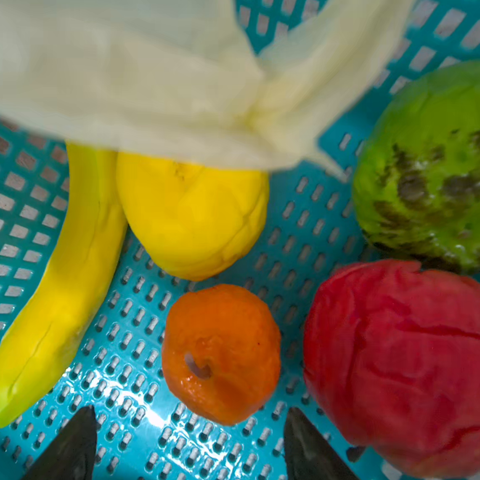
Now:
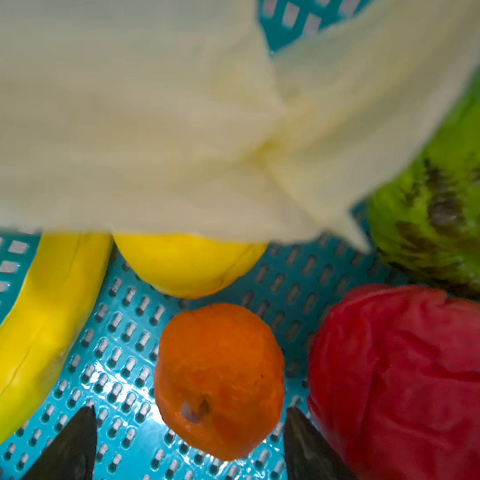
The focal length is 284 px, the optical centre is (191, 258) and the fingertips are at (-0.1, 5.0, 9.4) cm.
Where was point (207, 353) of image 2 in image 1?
[208, 323]
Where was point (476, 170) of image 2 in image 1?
[435, 151]
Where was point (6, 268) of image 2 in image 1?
[30, 257]
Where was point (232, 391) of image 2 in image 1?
[231, 355]
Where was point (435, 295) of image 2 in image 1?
[409, 264]
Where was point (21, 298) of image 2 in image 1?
[43, 282]
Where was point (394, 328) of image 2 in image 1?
[373, 293]
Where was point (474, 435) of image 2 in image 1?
[443, 380]
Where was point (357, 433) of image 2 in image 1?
[343, 387]
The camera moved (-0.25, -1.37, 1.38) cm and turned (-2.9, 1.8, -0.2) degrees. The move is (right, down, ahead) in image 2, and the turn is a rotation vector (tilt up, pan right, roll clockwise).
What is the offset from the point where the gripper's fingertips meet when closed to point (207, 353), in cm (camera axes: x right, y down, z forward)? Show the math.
Same point in image 1: (208, 323)
Lens distortion: small
With the camera's turn undone = (208, 323) rotated by (2.9, -1.8, 0.2) degrees = (199, 308)
Parallax in y = 308 - 353 = -45 px
Pixels from centre = 308 - 258 = 50 px
Depth = (focal length * move down - pixels from centre * move ahead) / parallax = (284 * (-1.37) - 50 * 1.38) / (-45) = (-389.08 - 69) / (-45) = -458.08 / (-45) = 10.2 cm
Right of the camera ≈ 0.6 cm
Down from the camera ≈ 3.2 cm
From the fingertips = (right, down, depth) - fingertips = (0.6, 3.2, 10.2) - (-0.1, 5.0, 9.4) = (0.7, -1.8, 0.8) cm
Between the fingers? no
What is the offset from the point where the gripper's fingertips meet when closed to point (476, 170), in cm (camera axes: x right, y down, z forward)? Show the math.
Same point in image 1: (435, 151)
Lens distortion: small
With the camera's turn undone = (435, 151) rotated by (2.9, -1.8, 0.2) degrees = (425, 138)
Parallax in x = 425 - 476 = -51 px
Pixels from centre = 425 - 191 = 234 px
Depth = (focal length * move right - pixels from centre * move ahead) / parallax = (284 * (-0.25) - 234 * 1.38) / (-51) = (-71 - 322.92) / (-51) = -393.92 / (-51) = 7.7 cm
Right of the camera = (x - centre x) * depth / focal length = (476 - 191) * 7.7 / 284 = 7.7 cm
Down from the camera = (y - centre y) * depth / focal length = (170 - 258) * 7.7 / 284 = -2.4 cm
From the fingertips = (right, down, depth) - fingertips = (7.7, -2.4, 7.7) - (-0.1, 5.0, 9.4) = (7.8, -7.4, -1.7) cm
Between the fingers? no
